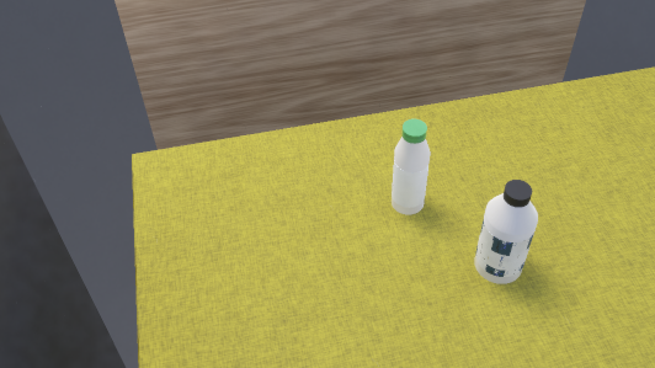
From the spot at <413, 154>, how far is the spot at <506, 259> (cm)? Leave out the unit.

16.6

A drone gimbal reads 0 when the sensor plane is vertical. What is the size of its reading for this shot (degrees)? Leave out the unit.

49

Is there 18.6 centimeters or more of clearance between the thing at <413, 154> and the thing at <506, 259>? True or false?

False

